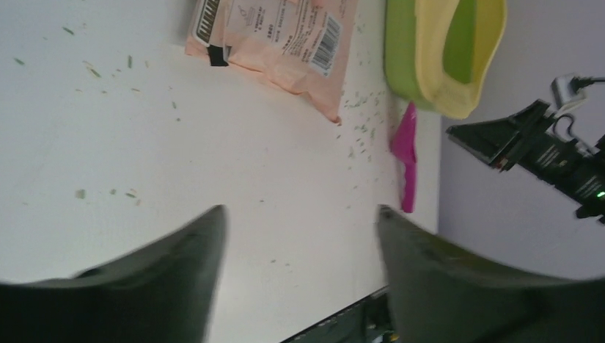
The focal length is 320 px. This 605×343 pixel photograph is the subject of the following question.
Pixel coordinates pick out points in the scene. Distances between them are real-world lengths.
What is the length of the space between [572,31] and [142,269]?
0.901m

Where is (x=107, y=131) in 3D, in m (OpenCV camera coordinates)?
(-0.166, -0.034, 0.268)

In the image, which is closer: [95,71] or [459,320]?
[459,320]

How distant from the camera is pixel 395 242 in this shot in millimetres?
116

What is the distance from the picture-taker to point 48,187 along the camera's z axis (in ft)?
0.788

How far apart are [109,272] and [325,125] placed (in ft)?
1.376

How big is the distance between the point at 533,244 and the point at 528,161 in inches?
16.55

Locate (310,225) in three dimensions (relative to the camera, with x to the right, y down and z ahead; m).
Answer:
(0.012, 0.078, 0.459)

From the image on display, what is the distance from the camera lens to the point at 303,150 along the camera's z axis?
44.3 centimetres

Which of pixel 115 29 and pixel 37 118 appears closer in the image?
pixel 37 118

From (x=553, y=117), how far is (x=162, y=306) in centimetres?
50.0

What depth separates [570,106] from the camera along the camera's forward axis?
0.414 m

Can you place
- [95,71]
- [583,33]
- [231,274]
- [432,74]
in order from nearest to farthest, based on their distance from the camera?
[95,71] → [231,274] → [432,74] → [583,33]

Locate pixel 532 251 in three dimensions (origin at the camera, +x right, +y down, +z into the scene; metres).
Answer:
(0.536, 0.187, 0.724)

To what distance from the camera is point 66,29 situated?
0.245 m

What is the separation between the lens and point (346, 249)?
1.726 feet

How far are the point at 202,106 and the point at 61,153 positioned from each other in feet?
0.426

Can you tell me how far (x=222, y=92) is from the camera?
346mm

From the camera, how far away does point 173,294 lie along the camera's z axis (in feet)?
0.288

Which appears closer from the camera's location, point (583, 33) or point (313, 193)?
point (313, 193)

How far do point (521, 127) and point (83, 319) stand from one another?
50.2cm

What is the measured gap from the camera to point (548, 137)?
412mm

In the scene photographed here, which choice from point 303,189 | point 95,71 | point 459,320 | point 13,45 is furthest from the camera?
point 303,189
